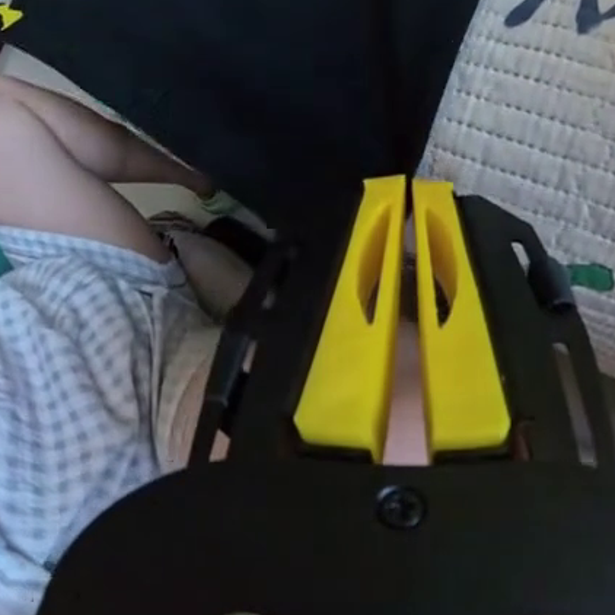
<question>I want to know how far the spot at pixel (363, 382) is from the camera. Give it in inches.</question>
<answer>approx. 2.8 inches</answer>
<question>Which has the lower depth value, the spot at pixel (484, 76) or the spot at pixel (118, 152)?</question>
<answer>the spot at pixel (484, 76)</answer>
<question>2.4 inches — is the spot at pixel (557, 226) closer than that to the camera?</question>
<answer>no</answer>
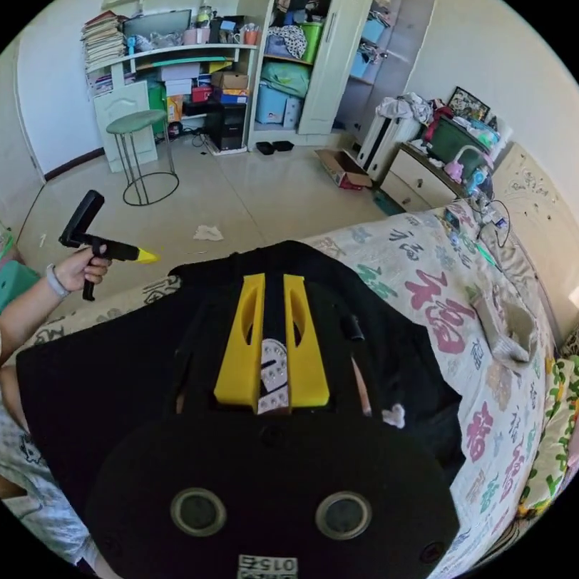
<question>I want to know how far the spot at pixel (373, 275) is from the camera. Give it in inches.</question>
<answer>approx. 15.7 inches</answer>
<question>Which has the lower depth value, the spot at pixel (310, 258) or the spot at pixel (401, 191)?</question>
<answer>the spot at pixel (310, 258)</answer>
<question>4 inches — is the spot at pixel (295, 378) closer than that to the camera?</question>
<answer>yes</answer>
